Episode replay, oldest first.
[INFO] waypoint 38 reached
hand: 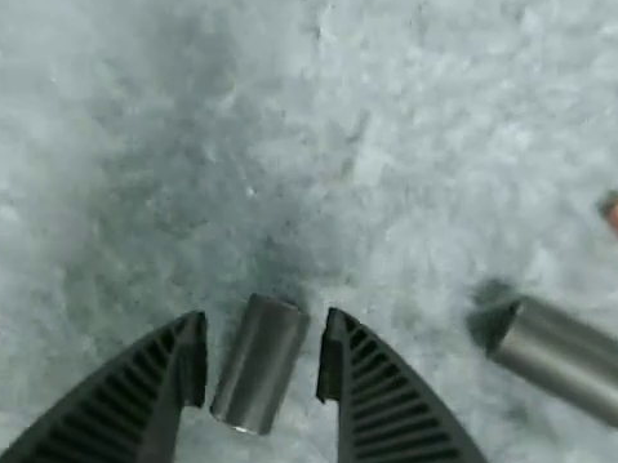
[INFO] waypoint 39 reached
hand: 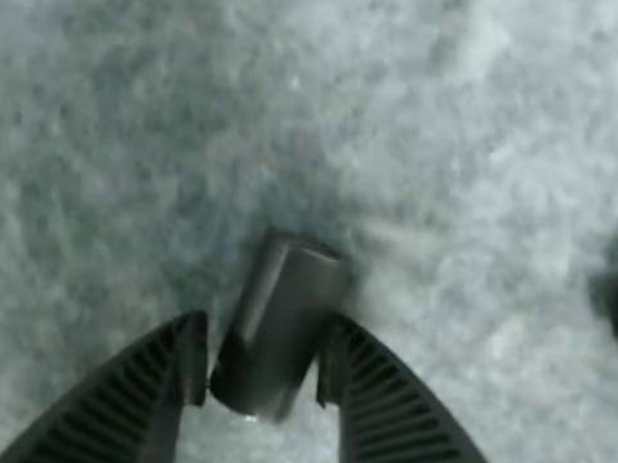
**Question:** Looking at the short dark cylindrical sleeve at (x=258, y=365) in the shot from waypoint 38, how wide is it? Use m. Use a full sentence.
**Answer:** To fit around the short dark cylindrical sleeve at (x=258, y=365) in the shot from waypoint 38, the fingers should spread 0.017 meters.

